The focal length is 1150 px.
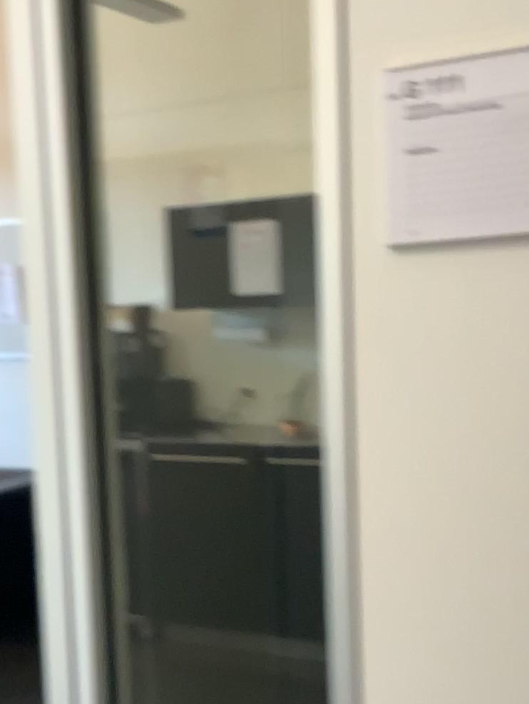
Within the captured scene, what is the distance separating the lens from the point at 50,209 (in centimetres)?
172

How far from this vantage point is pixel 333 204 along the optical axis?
146cm

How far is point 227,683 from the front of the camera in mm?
4228

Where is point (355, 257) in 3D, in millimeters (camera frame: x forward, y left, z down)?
(1465, -113, -117)

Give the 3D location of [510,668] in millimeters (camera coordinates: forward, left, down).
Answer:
(1402, -300, 386)

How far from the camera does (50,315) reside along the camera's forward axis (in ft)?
5.62

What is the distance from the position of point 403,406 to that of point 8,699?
3243mm

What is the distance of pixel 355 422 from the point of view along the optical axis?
1.48 m

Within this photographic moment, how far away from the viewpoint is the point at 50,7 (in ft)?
5.49

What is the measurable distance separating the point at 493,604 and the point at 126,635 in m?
0.61

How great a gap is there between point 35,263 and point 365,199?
547 mm

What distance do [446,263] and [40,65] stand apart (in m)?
0.68

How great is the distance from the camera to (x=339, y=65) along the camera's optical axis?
1.46 meters

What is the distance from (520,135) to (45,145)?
706mm

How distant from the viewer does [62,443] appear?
1712 mm

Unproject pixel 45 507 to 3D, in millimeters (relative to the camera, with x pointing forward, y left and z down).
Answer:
(1740, 334, 238)

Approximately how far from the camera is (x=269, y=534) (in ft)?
15.1
